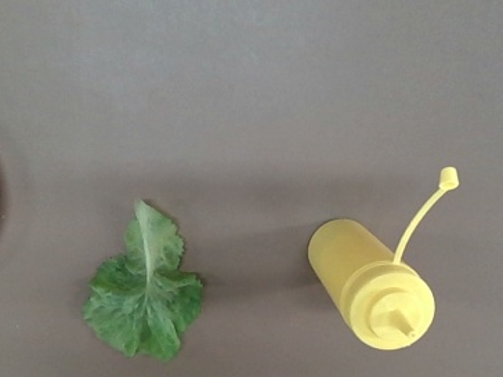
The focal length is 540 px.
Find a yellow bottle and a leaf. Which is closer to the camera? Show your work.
Yellow bottle: pixel (384, 300), depth ≈ 37.6 cm
Leaf: pixel (143, 305), depth ≈ 54.9 cm
Depths: 37.6 < 54.9
Answer: yellow bottle
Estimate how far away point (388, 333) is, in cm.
38.2
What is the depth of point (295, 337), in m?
0.575
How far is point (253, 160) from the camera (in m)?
0.516
